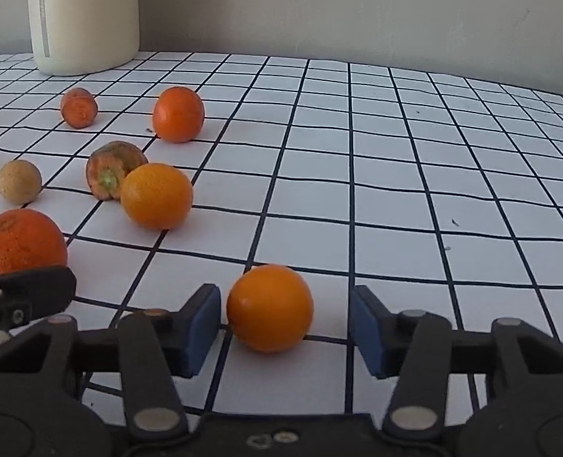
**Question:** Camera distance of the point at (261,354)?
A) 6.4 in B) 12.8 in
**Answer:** A

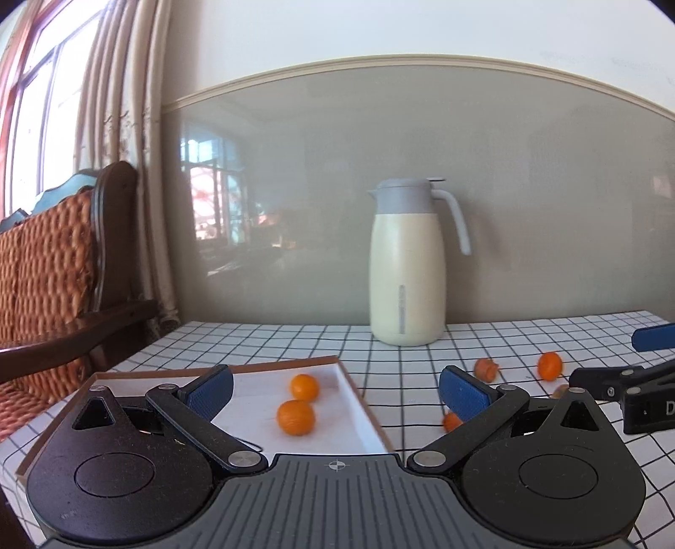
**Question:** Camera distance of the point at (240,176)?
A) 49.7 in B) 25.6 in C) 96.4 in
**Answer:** B

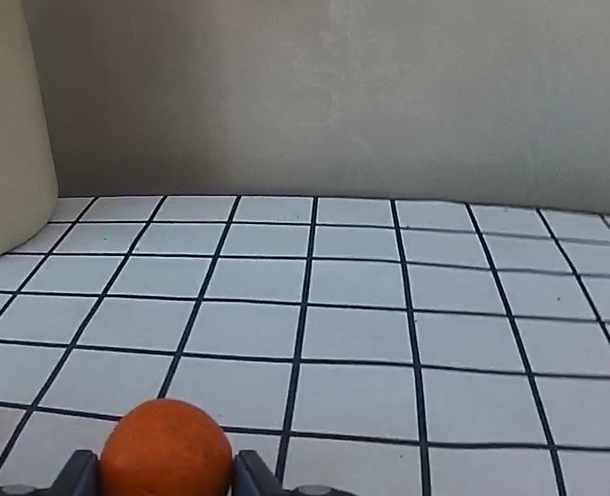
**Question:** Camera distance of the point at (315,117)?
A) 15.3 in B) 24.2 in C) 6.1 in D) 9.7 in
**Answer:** A

